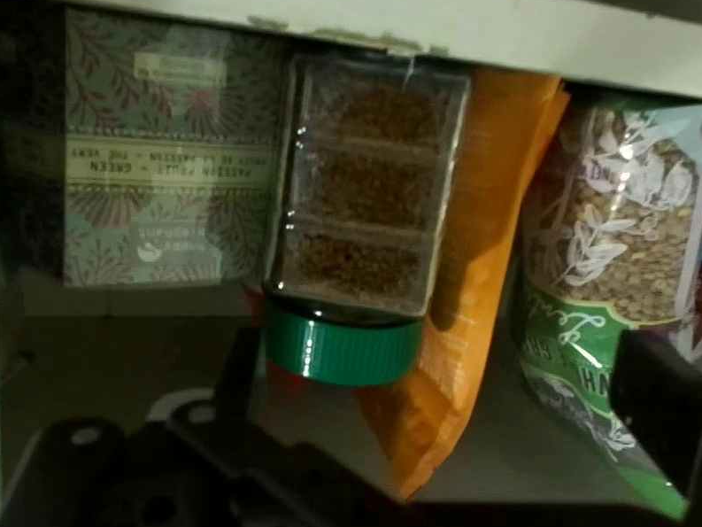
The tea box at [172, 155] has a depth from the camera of 21.9cm.
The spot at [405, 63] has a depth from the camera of 19.7cm.
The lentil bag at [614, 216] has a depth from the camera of 27.1cm.
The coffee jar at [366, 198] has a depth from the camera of 20.8cm.
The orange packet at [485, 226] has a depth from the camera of 25.5cm.
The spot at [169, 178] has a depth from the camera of 22.2cm.
